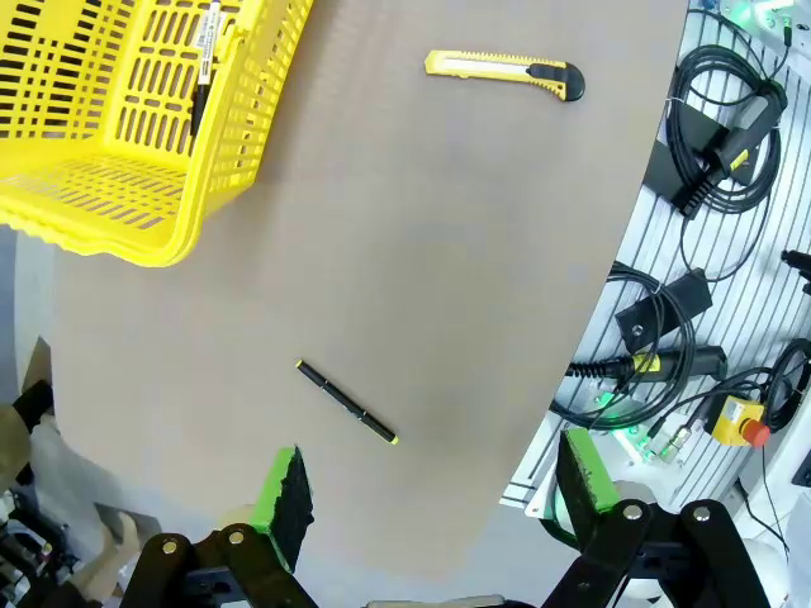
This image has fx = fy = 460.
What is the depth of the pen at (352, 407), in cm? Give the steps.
Physical span: about 13.5 cm
Opposite edges: (296, 363), (397, 442)
Span in pixels = sqrt((397 - 296)^2 + (442 - 363)^2) = 128 px
Distance = focal length * physical span / span in pixels = 460 * 13.5 / 128 = 48.5 cm
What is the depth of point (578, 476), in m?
0.11
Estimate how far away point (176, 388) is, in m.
0.47
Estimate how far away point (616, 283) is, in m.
0.57
